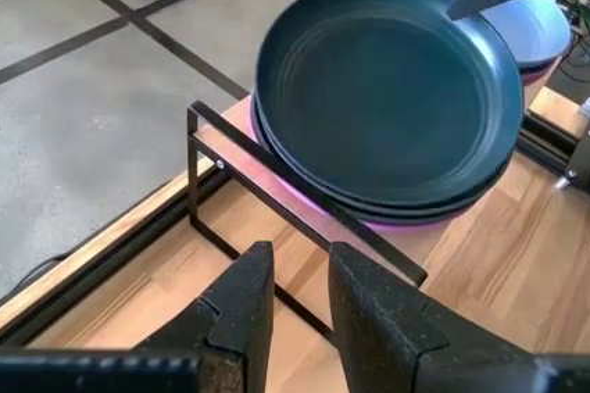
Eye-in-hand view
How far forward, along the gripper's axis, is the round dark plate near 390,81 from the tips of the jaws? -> 28.0 cm
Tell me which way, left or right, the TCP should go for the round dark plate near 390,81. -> right
